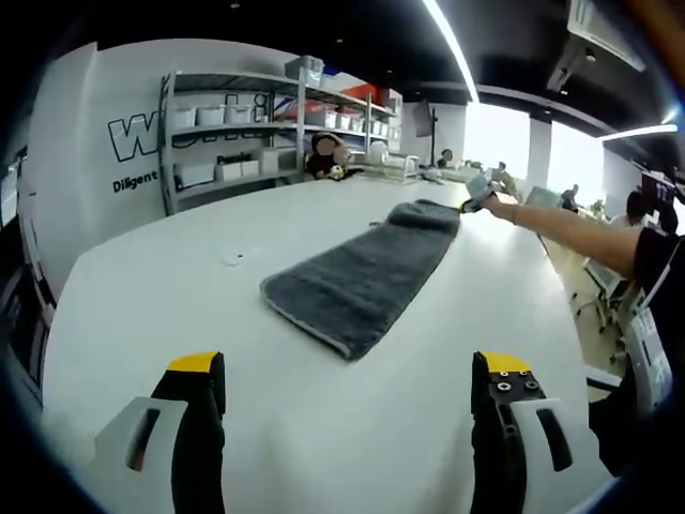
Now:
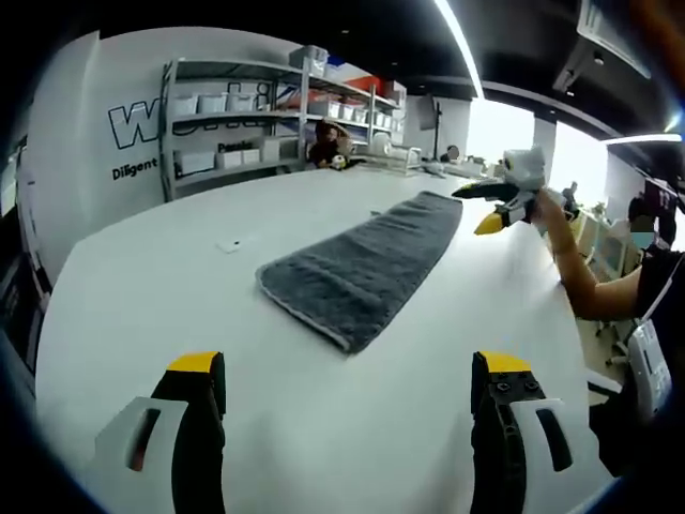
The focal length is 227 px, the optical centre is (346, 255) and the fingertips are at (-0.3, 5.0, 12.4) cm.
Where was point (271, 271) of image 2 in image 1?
[275, 283]
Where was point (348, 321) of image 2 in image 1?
[348, 329]
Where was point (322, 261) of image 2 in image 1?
[323, 272]
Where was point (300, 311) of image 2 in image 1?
[303, 320]
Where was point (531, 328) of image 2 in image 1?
[529, 328]
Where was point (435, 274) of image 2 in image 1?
[432, 281]
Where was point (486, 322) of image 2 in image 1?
[485, 324]
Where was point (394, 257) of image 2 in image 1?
[392, 266]
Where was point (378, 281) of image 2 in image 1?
[377, 290]
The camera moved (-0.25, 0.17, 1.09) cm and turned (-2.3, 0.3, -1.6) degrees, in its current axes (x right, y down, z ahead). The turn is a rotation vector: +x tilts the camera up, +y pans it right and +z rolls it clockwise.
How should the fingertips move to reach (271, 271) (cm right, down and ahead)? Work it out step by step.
Match in image 1: (275, 283)
Lens distortion: small
With the camera's turn undone = (275, 283) rotated by (2.3, -0.3, 1.6) degrees = (273, 272)
Disparity in x = 273 - 271 = 2 px, too small to triangulate
Estimated depth ≈ 29.2 cm
Right of the camera ≈ -10.1 cm
Down from the camera ≈ 2.1 cm
Offset = (right, down, depth) - fingertips = (-10.1, 2.1, 29.2) - (-0.3, 5.0, 12.4) = (-9.8, -2.9, 16.8) cm
Between the fingers? no
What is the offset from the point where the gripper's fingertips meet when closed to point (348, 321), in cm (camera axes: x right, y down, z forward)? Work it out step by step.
Match in image 1: (348, 329)
Lens distortion: small
With the camera's turn undone = (348, 329) rotated by (2.3, -0.3, 1.6) degrees = (345, 319)
Disparity in x = 345 - 348 = -3 px, too small to triangulate
Estimated depth ≈ 22.6 cm
Right of the camera ≈ 0.2 cm
Down from the camera ≈ 6.8 cm
Offset = (right, down, depth) - fingertips = (0.2, 6.8, 22.6) - (-0.3, 5.0, 12.4) = (0.5, 1.8, 10.2) cm
Between the fingers? no
